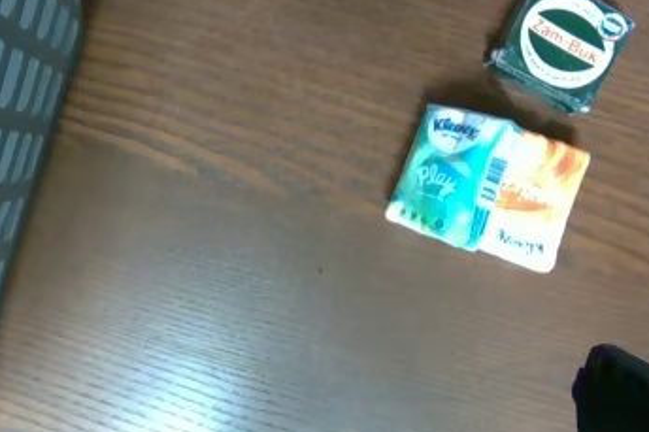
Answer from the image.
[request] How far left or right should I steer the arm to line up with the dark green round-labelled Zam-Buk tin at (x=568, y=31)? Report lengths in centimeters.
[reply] Around 17.3 cm to the right.
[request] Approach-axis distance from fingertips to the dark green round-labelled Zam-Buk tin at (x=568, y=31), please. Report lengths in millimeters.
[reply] About 287 mm, forward only.
